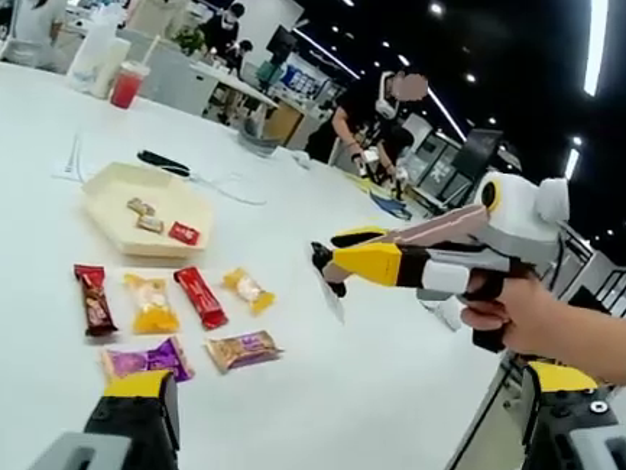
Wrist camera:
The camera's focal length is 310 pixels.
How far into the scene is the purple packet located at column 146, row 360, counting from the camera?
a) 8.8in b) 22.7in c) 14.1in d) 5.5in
a
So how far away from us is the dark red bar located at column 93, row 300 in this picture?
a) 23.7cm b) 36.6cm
a
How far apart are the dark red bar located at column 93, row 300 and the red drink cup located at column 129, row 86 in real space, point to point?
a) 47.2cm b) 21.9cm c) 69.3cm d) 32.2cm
c
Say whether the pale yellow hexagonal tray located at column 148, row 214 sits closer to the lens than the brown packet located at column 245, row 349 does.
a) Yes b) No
b
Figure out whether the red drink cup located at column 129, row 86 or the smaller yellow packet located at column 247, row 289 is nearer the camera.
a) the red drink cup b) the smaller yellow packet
b
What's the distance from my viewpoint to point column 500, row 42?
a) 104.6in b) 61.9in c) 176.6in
a
